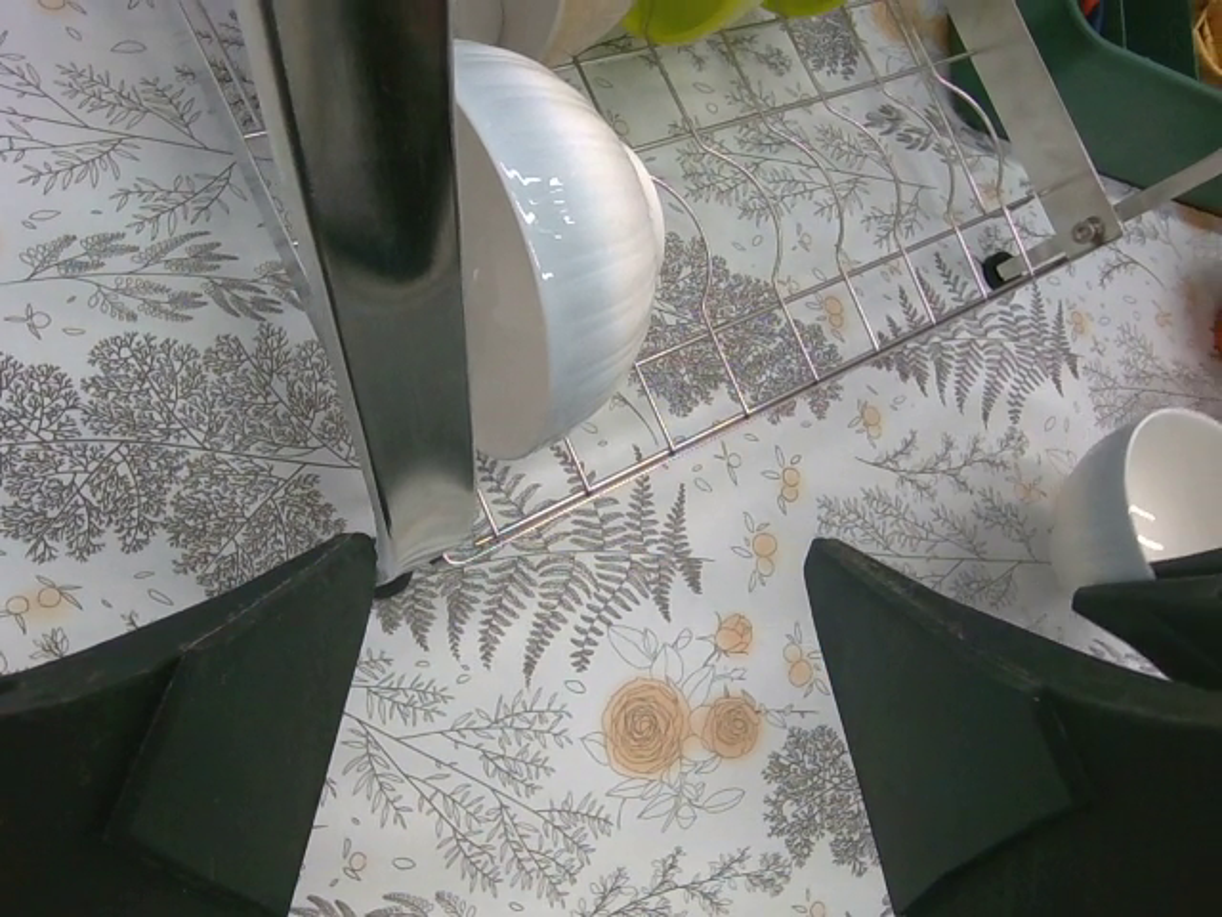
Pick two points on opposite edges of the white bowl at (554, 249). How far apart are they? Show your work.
Actual size ~ 9.2 cm
Opposite edges: (555, 75), (570, 430)
Size in pixels = sqrt((570 - 555)**2 + (430 - 75)**2) = 355 px
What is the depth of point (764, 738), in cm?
33.1
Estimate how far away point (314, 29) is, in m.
0.072
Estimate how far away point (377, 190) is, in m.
0.089
